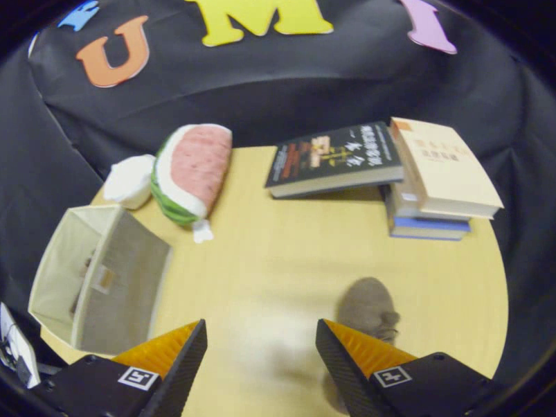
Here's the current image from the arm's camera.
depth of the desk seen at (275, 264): 14.0 inches
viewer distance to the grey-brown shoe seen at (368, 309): 9.4 inches
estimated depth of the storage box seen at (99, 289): 8.3 inches
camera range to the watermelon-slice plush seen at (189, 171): 15.7 inches
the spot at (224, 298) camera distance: 12.7 inches
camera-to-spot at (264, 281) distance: 13.3 inches
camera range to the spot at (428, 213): 11.5 inches
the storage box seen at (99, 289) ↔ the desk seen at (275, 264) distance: 11.1 inches
